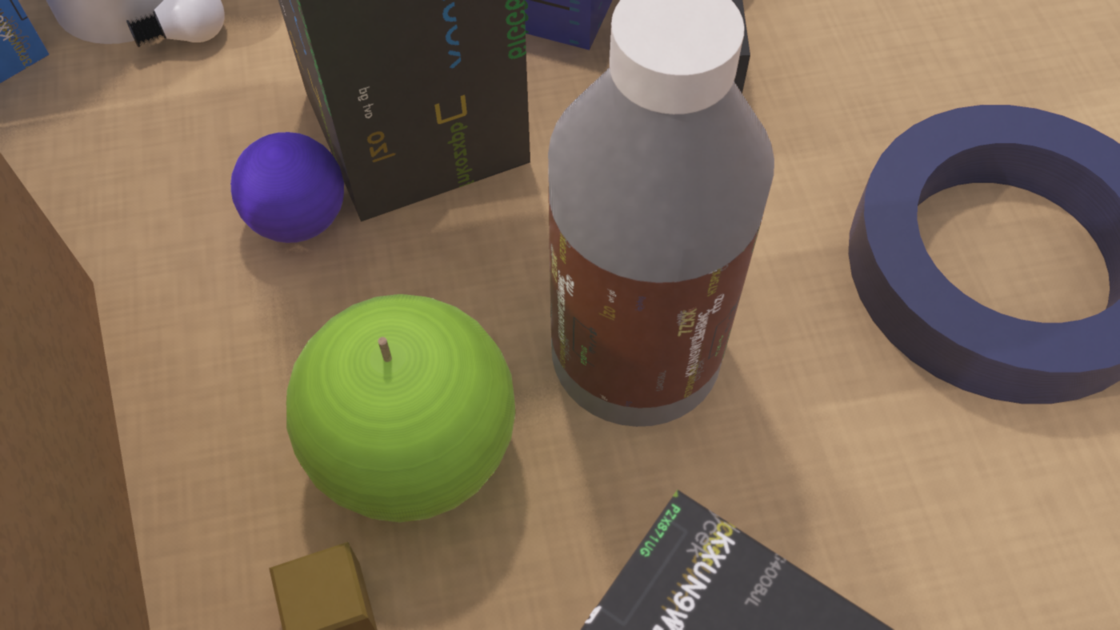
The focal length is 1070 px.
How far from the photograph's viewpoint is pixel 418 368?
302 mm

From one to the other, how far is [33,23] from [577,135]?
305 millimetres

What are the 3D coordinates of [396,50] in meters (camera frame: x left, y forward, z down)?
(0.052, 0.340, -0.084)

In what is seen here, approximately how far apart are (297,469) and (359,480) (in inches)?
2.39

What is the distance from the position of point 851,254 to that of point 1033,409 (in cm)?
8.2

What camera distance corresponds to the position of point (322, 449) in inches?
11.94

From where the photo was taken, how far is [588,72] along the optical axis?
17.42 inches

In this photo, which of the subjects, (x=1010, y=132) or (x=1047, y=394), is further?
(x=1010, y=132)

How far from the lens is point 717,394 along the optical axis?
0.37 metres

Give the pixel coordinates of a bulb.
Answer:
(180, 21)

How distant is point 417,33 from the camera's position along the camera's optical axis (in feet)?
1.11

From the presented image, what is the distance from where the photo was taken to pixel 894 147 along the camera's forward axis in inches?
15.43

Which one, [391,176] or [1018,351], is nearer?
[1018,351]

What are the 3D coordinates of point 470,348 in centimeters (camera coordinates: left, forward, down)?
(2.6, 31.3, 1.0)

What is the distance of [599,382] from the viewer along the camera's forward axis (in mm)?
341

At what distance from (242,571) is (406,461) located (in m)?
0.08

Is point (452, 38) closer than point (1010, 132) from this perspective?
Yes

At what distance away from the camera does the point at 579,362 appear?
0.34 m
